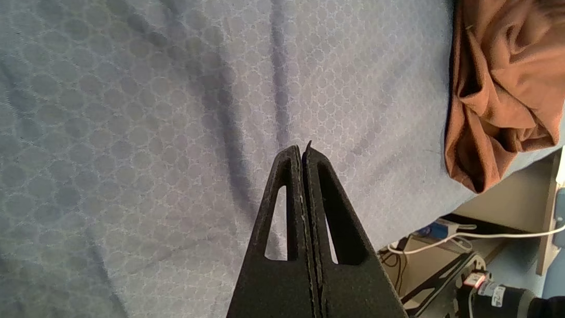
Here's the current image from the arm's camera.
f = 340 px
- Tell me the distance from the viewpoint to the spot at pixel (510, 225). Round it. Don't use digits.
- One hundred eight centimetres
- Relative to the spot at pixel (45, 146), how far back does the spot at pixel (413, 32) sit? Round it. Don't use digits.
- Thirteen centimetres
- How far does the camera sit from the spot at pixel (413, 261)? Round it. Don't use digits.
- One hundred twenty-eight centimetres
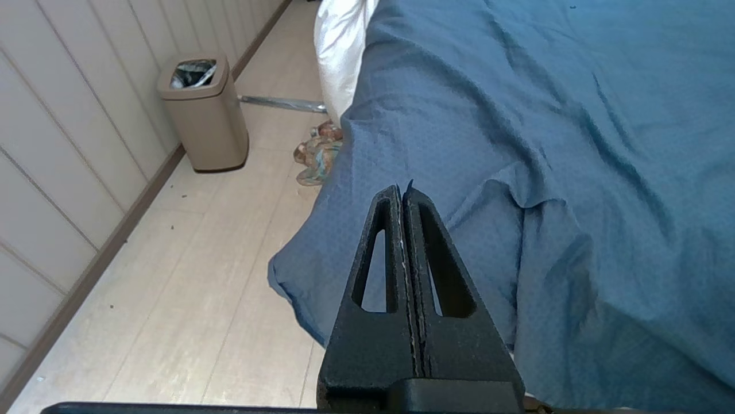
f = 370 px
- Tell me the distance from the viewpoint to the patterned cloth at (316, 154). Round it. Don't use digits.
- One hundred twenty-five centimetres
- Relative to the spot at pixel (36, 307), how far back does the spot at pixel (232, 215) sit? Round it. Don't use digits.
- Thirty-two centimetres
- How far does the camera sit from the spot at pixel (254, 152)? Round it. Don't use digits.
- One hundred thirty-one centimetres
